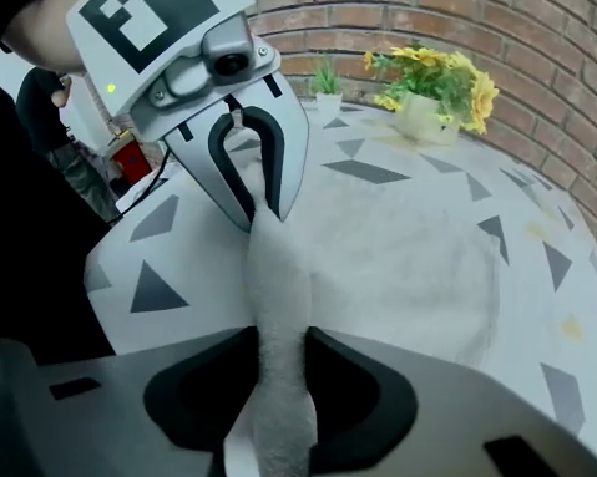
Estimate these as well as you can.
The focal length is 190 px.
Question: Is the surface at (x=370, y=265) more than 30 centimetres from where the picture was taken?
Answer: no

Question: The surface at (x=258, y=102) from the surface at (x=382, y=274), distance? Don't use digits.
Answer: fifteen centimetres

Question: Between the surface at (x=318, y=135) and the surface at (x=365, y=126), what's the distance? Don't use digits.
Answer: eleven centimetres

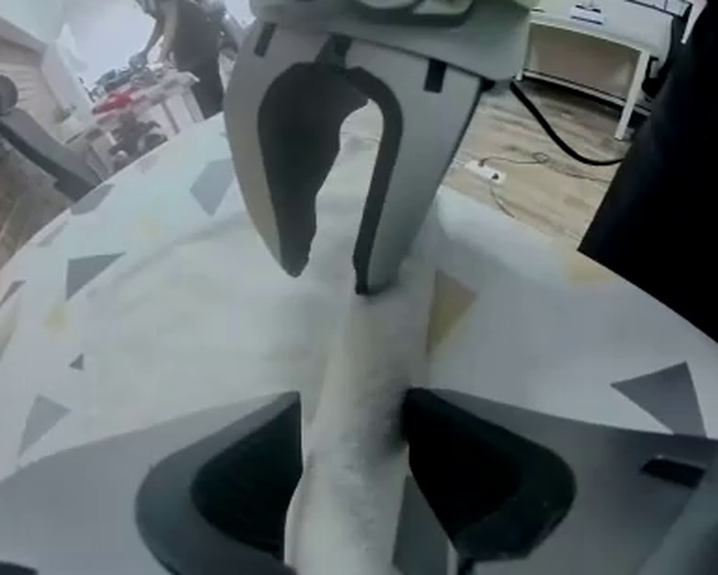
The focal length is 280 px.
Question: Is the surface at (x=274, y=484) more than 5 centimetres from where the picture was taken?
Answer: yes

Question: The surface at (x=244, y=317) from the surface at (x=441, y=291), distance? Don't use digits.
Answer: twelve centimetres

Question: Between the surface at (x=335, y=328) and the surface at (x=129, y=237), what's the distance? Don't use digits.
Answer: twenty-five centimetres

